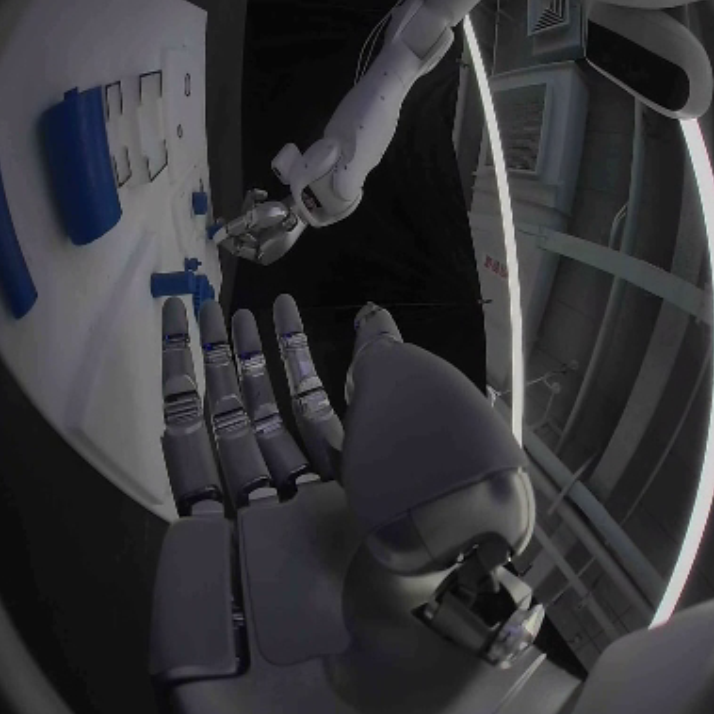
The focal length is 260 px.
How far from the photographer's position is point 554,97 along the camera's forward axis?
134.5 cm

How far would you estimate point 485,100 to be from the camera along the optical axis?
1307 millimetres

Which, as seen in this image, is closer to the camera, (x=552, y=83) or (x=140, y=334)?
(x=140, y=334)

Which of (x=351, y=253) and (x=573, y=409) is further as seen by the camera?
(x=573, y=409)

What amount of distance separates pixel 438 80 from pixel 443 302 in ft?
3.207

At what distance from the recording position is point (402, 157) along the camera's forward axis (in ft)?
3.041

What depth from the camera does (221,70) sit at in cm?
29.6

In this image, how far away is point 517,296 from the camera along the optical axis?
4.023ft

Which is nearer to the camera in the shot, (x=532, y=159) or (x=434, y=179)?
(x=434, y=179)

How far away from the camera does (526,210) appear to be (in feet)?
6.216

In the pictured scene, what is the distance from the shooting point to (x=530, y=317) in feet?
6.544

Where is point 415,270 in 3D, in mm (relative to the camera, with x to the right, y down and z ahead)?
(229, -269, 955)

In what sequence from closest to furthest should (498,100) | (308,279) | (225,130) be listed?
(225,130) → (308,279) → (498,100)

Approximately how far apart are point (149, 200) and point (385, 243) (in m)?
0.840

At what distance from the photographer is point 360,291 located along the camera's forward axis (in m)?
0.891

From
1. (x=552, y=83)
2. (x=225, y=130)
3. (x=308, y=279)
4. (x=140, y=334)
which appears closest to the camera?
(x=140, y=334)

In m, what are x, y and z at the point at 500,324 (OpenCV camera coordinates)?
(1.449, -0.238, 2.329)

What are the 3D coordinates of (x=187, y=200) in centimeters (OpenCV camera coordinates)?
(-21.1, -14.8, 24.8)

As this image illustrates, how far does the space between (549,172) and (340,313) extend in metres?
2.213

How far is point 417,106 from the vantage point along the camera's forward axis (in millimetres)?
943

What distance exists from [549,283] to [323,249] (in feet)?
7.202

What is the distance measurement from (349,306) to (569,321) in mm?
2222

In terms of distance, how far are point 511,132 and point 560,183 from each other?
0.729m
